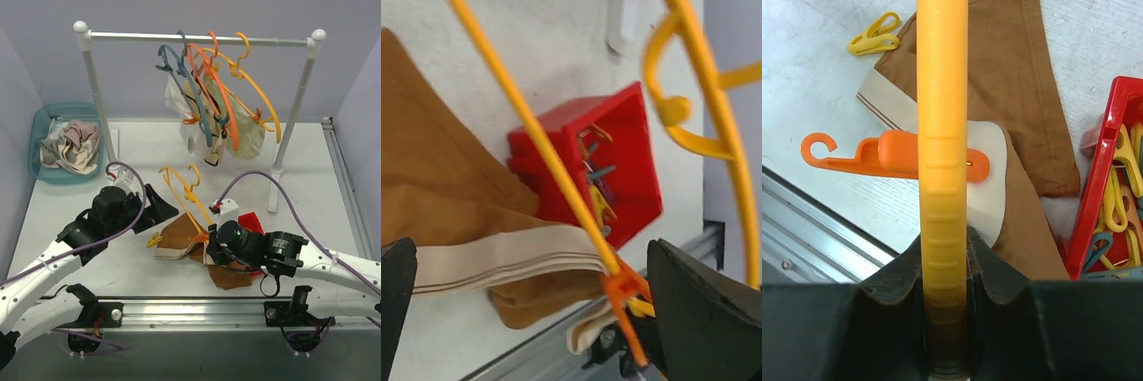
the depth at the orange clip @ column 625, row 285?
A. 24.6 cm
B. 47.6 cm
A.
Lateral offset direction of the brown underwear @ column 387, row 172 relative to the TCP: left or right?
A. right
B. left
B.
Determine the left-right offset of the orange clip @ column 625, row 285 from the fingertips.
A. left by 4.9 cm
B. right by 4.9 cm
B.
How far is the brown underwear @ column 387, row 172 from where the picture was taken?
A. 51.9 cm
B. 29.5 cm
B.
